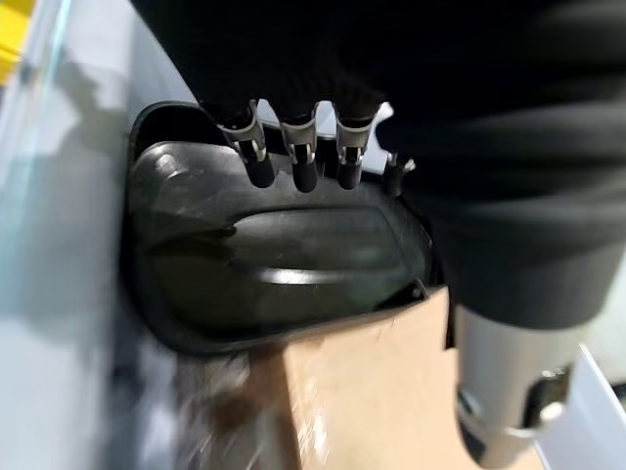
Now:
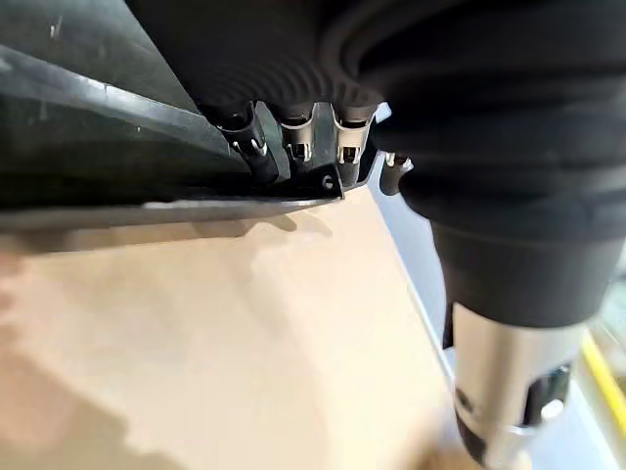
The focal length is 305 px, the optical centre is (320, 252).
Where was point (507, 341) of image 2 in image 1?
on the gripper
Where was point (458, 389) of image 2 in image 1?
on the gripper
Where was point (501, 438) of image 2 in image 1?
on the gripper
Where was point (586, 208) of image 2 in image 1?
on the gripper
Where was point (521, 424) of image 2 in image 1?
on the gripper
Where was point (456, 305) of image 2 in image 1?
on the gripper
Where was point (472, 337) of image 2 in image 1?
on the gripper
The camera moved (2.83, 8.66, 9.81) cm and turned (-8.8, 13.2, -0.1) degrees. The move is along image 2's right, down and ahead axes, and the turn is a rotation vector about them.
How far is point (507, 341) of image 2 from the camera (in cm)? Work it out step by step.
Same point in image 1: it moves with the camera, so can't triangulate
Depth by eye ≈ 6.4 cm
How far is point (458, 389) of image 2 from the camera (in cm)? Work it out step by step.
Same point in image 1: it moves with the camera, so can't triangulate
Depth by eye ≈ 8.1 cm
